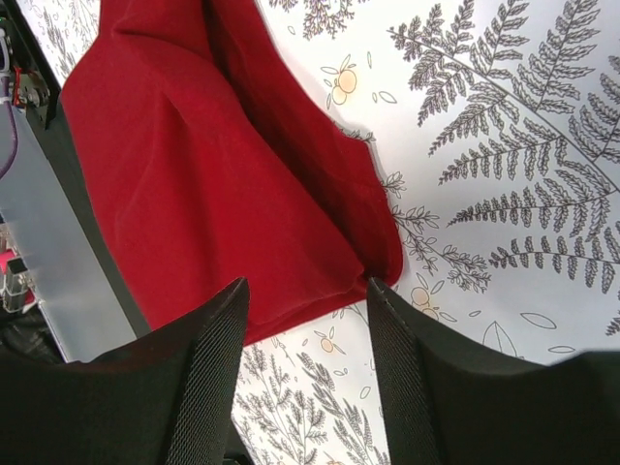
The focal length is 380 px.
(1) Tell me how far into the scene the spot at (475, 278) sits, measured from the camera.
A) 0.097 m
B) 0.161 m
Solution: B
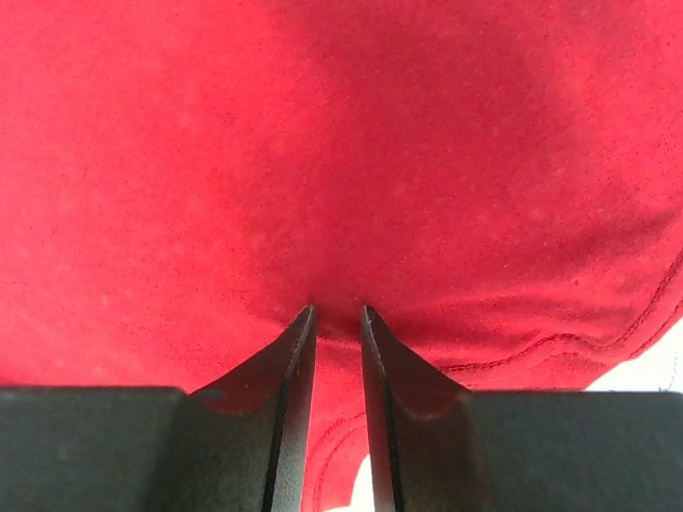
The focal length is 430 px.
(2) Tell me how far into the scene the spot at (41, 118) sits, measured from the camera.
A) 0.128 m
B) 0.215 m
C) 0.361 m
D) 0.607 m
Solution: A
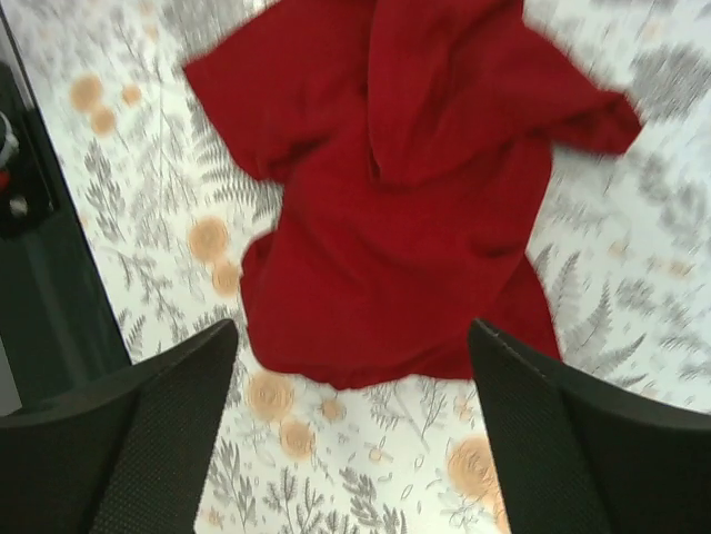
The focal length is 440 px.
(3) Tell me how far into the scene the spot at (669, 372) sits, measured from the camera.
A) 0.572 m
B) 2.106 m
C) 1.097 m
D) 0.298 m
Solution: D
